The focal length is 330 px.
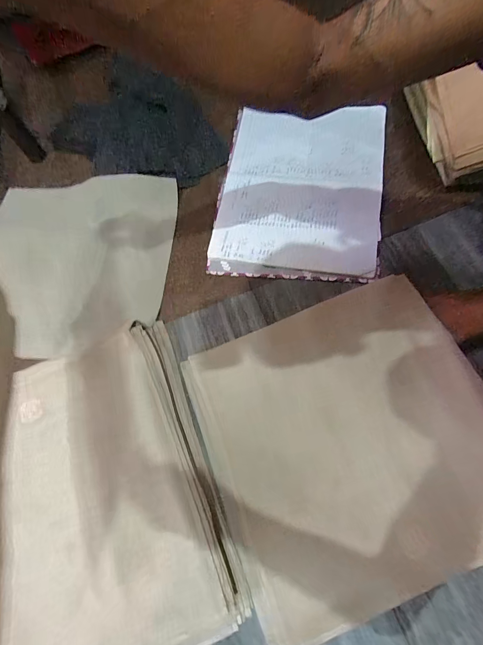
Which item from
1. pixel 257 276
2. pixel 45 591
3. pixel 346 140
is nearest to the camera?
pixel 45 591

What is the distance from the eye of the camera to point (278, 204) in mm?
649

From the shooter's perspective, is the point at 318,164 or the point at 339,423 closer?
the point at 339,423

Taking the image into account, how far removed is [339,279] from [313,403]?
22.4 centimetres

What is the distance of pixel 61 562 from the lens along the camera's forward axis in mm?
448

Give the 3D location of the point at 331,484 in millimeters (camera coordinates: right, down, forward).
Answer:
(129, 231, 474)

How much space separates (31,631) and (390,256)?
0.745m

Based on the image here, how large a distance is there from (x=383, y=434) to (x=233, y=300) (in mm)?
321

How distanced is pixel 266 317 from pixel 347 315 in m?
0.138

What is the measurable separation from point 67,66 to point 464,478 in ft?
2.856

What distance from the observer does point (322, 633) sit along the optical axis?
1.320 feet

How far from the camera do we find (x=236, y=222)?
64.4 cm

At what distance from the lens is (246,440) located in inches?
19.73

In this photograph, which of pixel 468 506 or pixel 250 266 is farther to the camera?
pixel 250 266

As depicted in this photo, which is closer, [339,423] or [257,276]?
[339,423]

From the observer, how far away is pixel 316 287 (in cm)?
59.0

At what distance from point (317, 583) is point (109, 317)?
1.714 feet

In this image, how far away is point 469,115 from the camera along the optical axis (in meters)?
0.500

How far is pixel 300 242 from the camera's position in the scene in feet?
2.024

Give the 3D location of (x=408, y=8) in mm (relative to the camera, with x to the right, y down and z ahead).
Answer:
(118, -222, 235)

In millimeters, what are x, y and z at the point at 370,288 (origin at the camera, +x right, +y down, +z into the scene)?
(221, -58, 568)

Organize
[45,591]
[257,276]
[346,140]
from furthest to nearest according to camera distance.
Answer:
[346,140]
[257,276]
[45,591]

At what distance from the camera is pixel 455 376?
0.483 m
